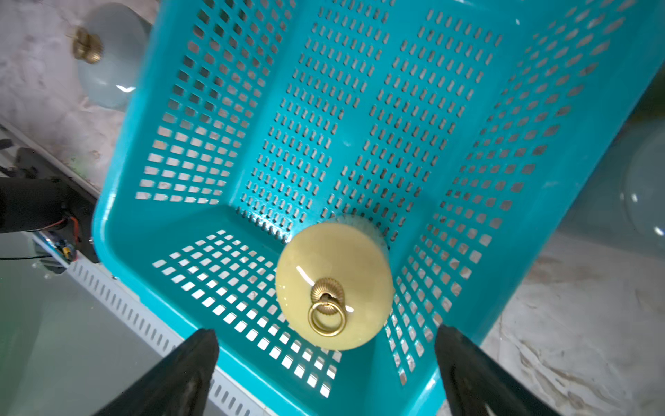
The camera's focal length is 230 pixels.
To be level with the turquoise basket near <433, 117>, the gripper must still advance 0.165 metres.
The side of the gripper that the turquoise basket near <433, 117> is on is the right.
